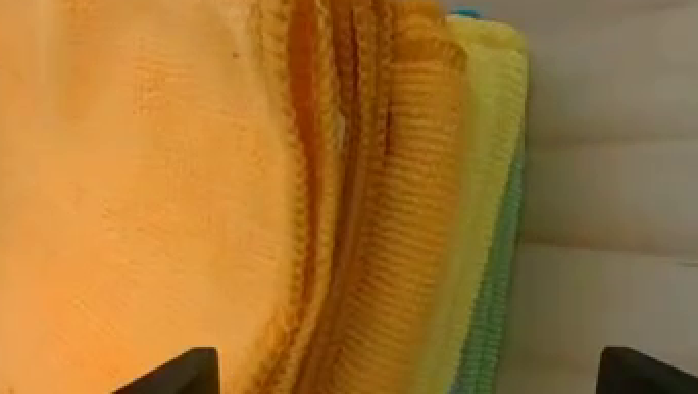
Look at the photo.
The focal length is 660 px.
How far apart, point to point, are the point at [243, 72] and the point at [513, 111]?
(1) 3.4 centimeters
(2) 1.9 centimeters
(3) 6.2 centimeters
(4) 11.3 centimeters
Answer: (3)
Find the distance between the point at [358, 1] and the camera.
(1) 12.1 centimeters
(2) 24.9 centimeters
(3) 8.4 centimeters
(4) 17.3 centimeters
Answer: (1)
Assess if the point at [570, 386] is at a larger distance from the camera than the point at [233, 201].
(1) No
(2) Yes
Answer: (2)
How far does the camera sit from the point at [243, 72]?
(1) 6.7 centimeters
(2) 22.9 centimeters
(3) 12.4 centimeters
Answer: (3)
The point at [256, 301] or the point at [513, 111], which one's closer?
(1) the point at [513, 111]
(2) the point at [256, 301]
Answer: (2)
Estimate the distance from the camera to the point at [84, 105].
(1) 35.0 centimeters
(2) 3.9 centimeters
(3) 16.9 centimeters
(4) 8.1 centimeters
Answer: (3)
